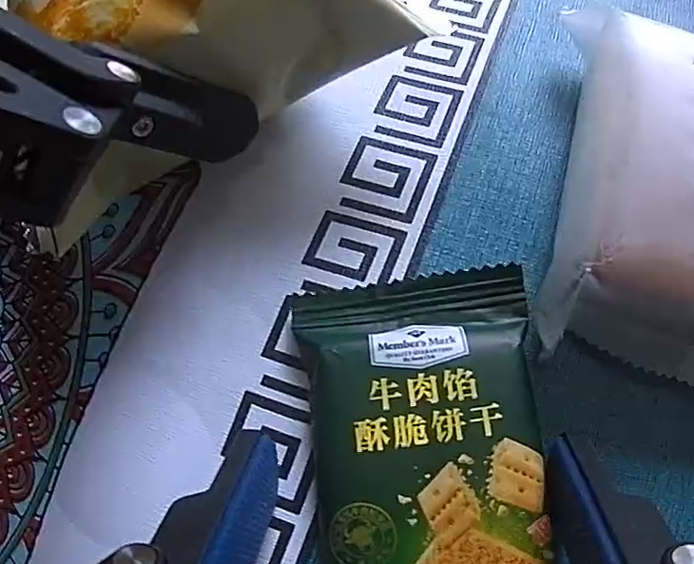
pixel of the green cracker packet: (443, 495)
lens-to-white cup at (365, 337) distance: No white cup in this image
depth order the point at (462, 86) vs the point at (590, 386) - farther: The point at (462, 86)
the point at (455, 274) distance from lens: 132 millimetres
